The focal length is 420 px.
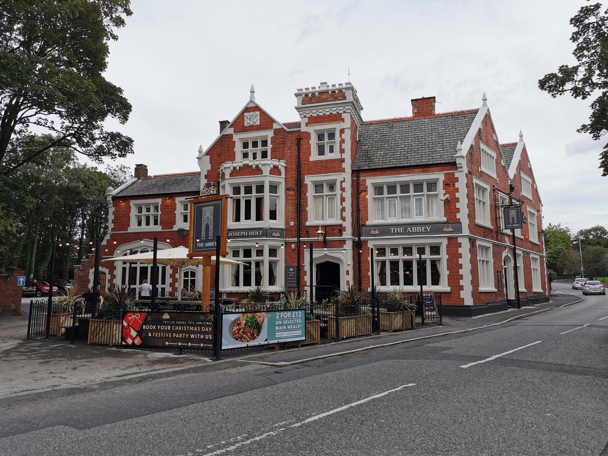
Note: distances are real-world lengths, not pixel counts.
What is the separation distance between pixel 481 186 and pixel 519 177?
959 cm

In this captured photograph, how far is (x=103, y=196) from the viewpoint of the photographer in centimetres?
5006

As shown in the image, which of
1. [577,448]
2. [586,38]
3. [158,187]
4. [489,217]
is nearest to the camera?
[577,448]

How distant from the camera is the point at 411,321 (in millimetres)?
16797

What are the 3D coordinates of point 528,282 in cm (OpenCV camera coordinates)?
(1650, 399, 3109)

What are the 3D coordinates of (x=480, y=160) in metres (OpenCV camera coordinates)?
(10.50, -4.02, 25.14)

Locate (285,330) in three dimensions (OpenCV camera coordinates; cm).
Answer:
(-55, 302, 1241)

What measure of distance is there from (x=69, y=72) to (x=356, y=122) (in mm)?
15526

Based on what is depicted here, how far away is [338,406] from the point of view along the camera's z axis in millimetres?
6176

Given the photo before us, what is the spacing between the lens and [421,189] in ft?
76.4

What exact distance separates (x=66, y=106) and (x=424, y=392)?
20.3 metres

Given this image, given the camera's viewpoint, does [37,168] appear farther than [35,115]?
Yes

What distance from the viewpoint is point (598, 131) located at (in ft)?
53.9

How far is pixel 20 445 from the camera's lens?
4941 mm

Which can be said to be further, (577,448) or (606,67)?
(606,67)

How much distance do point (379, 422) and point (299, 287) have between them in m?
17.6

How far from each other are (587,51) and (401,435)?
1673cm

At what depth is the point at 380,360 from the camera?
33.1 ft

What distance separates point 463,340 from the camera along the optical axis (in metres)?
13.4

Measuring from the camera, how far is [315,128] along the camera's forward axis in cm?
2452

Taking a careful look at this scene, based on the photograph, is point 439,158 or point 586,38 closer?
point 586,38

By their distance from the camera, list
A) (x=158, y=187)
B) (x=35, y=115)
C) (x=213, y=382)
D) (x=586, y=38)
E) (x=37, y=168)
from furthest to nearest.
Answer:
(x=37, y=168), (x=158, y=187), (x=35, y=115), (x=586, y=38), (x=213, y=382)

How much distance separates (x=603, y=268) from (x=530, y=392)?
296 ft
